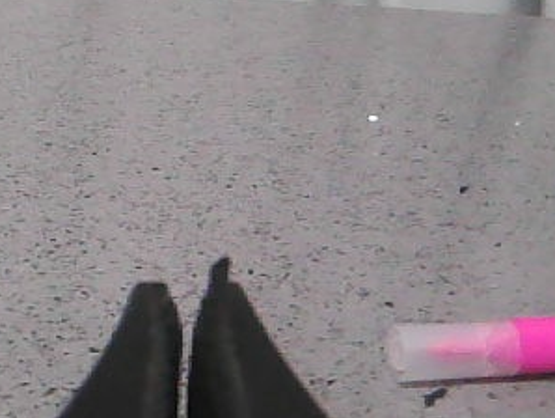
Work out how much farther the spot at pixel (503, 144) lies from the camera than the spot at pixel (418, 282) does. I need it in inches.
Approximately 4.6 inches
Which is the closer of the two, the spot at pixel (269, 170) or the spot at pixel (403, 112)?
The spot at pixel (269, 170)
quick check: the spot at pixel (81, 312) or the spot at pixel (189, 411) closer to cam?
The spot at pixel (189, 411)
